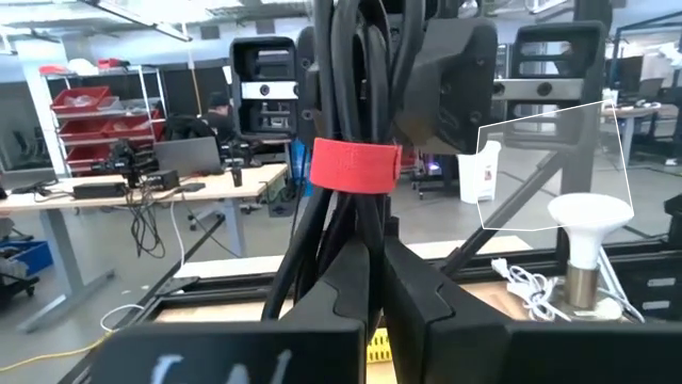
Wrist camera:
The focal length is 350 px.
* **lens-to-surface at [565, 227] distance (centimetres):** 47
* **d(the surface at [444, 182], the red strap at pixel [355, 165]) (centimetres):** 422
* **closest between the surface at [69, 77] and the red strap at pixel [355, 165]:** red strap at pixel [355, 165]
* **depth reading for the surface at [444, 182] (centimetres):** 414
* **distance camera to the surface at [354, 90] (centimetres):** 9
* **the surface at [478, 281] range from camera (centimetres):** 61
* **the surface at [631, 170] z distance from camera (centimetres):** 435
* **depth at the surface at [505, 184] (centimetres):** 401
